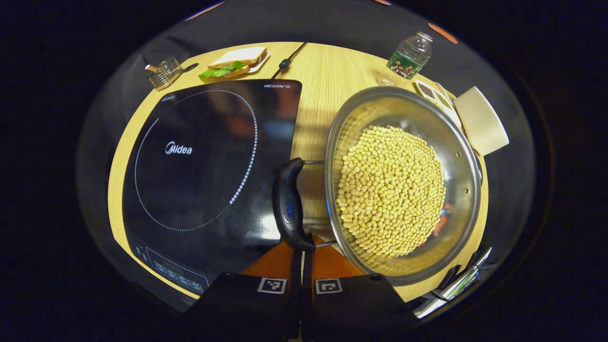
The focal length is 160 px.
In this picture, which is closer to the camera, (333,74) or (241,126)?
(241,126)

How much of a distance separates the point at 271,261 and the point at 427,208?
8.54 inches

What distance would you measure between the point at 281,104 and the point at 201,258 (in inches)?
7.46

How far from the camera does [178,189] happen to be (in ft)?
0.345

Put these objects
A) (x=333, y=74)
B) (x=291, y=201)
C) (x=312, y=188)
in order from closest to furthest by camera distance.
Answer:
1. (x=291, y=201)
2. (x=312, y=188)
3. (x=333, y=74)

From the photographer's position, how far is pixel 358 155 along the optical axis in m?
0.179

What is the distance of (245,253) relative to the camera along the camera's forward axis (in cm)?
10.0

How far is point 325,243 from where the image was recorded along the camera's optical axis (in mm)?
113

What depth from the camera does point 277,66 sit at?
0.727 feet

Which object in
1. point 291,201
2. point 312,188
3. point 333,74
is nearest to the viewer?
point 291,201

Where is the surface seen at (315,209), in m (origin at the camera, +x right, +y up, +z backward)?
(0.013, -0.046, -0.158)

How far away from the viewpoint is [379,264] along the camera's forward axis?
12.6 centimetres

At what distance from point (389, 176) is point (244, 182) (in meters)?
0.167

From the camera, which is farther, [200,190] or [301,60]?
[301,60]

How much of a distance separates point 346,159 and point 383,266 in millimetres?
156

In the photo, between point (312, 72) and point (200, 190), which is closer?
point (200, 190)

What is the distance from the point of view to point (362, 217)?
15.7 cm

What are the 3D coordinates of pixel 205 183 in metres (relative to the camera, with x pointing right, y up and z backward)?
(-0.086, -0.011, -0.111)

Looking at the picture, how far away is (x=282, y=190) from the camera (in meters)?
0.109

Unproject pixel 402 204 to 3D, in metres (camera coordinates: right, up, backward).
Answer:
(0.128, -0.046, -0.160)

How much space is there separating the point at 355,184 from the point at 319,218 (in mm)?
62

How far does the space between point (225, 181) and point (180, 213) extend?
0.061 m

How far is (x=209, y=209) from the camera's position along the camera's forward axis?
106mm
